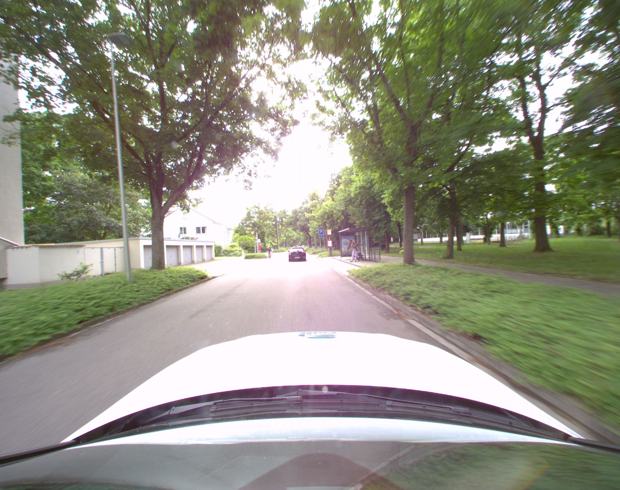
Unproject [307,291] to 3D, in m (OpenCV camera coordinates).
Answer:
(-0.24, 1.56, 7.73)

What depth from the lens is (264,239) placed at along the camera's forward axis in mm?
73184

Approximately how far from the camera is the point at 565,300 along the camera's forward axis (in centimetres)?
324

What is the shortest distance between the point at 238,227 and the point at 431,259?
1054 inches

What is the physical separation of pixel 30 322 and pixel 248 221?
30.9 meters

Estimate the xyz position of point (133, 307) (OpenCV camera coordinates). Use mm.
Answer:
(-5104, 1780, 6545)

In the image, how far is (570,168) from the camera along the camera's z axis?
5.34m

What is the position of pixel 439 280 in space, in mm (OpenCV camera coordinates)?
(2959, 858, 5494)

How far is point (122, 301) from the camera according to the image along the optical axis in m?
6.34

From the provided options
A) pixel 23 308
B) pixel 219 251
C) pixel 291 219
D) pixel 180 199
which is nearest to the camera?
pixel 23 308

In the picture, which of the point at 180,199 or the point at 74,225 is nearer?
the point at 180,199

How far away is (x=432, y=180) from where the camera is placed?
7.14m

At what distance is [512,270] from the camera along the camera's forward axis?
8.36m

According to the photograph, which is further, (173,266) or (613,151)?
(173,266)

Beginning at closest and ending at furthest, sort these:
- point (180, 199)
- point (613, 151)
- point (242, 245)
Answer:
point (613, 151)
point (180, 199)
point (242, 245)

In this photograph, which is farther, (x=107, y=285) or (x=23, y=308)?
(x=107, y=285)

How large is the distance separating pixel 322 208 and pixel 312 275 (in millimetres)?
21227

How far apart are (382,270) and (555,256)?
981 cm

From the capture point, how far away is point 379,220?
88.4ft

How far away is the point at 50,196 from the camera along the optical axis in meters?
22.6

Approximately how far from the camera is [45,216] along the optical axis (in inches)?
855

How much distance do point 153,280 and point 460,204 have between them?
639 inches

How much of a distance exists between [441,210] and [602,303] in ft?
38.1
